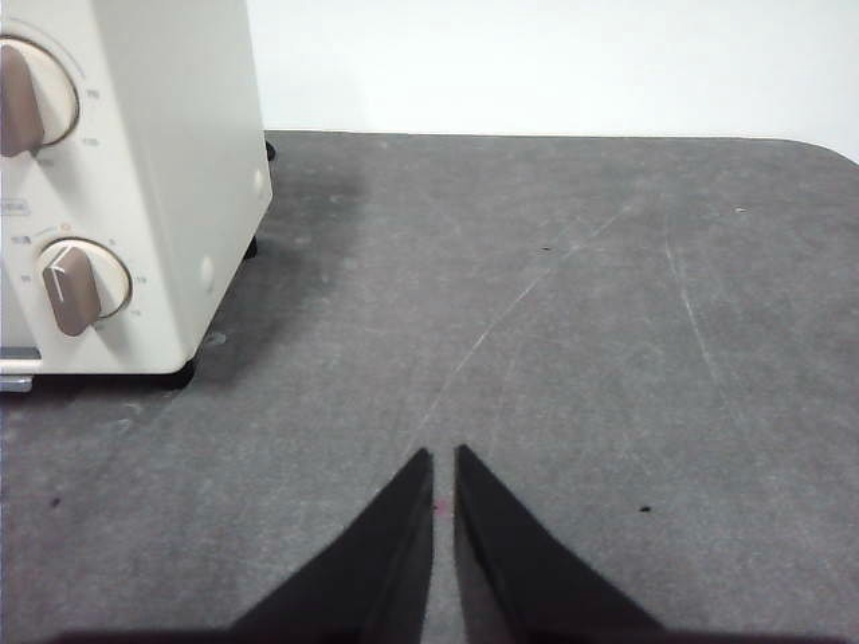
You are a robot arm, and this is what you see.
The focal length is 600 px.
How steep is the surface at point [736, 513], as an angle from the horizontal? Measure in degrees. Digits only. 0
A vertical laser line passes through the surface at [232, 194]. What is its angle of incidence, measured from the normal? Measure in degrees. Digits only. 90
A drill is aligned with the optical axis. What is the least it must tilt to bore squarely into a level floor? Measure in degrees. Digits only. 56
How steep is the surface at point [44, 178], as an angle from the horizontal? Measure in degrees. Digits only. 89
